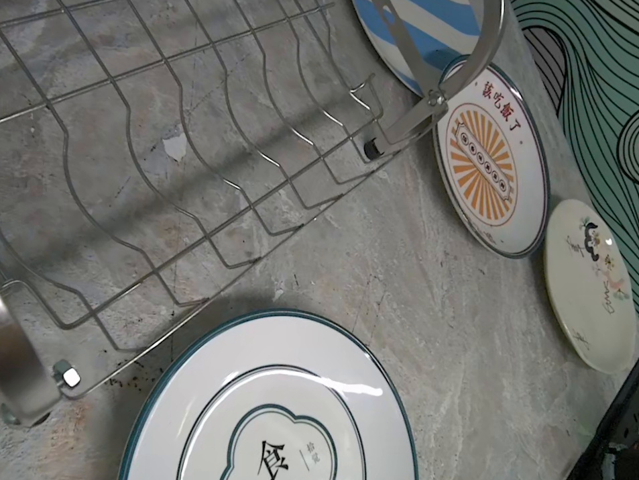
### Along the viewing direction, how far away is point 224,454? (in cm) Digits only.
25.7

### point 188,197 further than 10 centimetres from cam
Yes

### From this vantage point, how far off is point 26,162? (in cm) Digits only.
24.3

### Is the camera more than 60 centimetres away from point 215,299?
No

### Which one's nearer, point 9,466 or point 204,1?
point 9,466

